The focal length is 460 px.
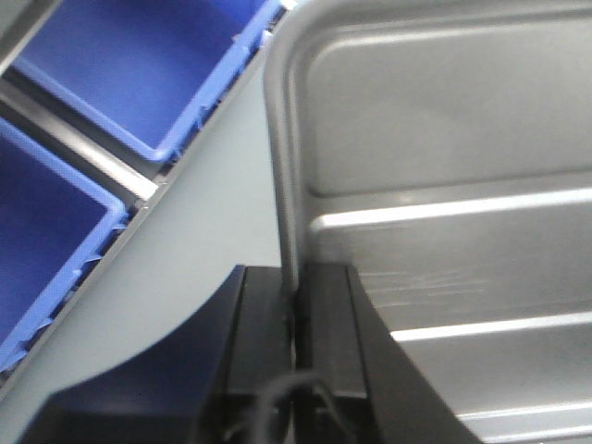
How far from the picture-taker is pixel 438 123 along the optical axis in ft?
0.387

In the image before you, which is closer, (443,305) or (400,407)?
(400,407)

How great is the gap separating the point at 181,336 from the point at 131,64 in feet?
2.714

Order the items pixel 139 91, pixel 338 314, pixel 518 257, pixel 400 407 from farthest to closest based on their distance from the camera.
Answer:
pixel 139 91
pixel 518 257
pixel 338 314
pixel 400 407

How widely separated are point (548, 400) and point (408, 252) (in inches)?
4.40

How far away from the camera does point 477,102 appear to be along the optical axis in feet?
0.381

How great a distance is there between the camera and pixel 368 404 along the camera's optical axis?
63 mm

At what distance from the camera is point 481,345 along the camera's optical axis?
0.172 meters

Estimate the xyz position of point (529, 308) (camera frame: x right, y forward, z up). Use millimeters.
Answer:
(88, 165, -39)

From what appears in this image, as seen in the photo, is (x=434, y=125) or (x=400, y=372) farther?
(x=434, y=125)

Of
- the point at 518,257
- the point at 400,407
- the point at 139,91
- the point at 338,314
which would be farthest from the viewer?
the point at 139,91

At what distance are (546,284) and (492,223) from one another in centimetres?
4.1

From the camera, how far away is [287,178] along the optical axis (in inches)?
4.16

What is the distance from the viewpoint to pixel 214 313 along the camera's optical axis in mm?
88

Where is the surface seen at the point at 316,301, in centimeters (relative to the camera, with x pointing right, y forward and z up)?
(0.6, 9.2, -2.0)

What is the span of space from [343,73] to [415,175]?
0.038 m

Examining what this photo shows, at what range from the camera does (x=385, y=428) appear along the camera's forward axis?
5.7cm

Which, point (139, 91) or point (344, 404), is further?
point (139, 91)

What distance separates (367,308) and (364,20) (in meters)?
0.061

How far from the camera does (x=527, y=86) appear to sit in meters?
0.116

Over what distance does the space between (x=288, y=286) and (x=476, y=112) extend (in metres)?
0.066

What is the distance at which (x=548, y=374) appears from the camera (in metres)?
0.183

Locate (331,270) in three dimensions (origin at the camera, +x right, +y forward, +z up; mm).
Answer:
(11, 106, -16)
